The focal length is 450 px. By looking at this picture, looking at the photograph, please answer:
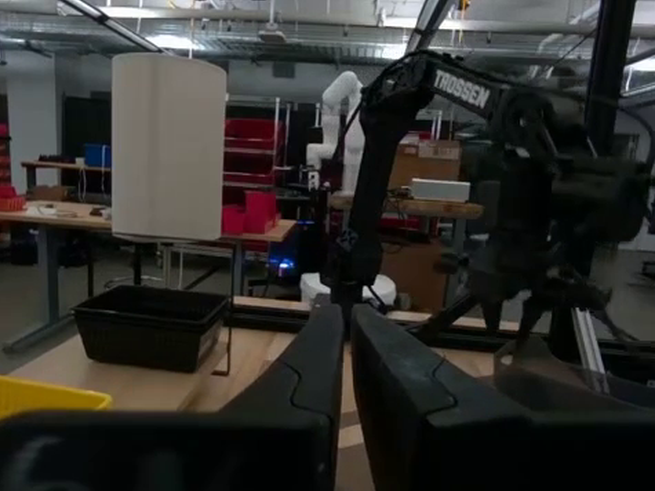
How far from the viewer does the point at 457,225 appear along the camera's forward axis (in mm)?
2605

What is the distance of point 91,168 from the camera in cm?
347.6

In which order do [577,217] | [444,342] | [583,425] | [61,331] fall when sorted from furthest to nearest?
1. [61,331]
2. [444,342]
3. [577,217]
4. [583,425]

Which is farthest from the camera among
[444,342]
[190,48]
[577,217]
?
[190,48]

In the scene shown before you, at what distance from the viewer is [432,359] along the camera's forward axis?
2.96 inches

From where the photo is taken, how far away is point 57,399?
323mm

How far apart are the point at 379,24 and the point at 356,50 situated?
2.046ft

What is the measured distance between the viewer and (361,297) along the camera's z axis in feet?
2.45

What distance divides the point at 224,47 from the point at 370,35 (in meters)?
1.48

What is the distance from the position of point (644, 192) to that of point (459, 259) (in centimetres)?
19.3

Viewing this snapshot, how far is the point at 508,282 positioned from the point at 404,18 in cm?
400.4

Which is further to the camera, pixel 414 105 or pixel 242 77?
pixel 242 77

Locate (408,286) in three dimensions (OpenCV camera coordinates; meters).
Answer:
(0.472, 0.238, 2.622)

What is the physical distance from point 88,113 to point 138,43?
2.961ft

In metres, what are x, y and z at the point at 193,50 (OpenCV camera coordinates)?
(-1.372, -1.995, 4.529)

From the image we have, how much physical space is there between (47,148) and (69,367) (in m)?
5.09

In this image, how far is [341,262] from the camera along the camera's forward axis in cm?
72.4

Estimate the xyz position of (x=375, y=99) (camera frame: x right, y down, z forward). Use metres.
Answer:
(0.070, -0.214, 0.661)

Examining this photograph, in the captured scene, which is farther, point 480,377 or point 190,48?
point 190,48

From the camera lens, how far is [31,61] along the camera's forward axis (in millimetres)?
4616

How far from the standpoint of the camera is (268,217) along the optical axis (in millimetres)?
2436

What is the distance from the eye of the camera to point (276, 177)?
3.68 m

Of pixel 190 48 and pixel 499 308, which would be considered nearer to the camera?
pixel 499 308
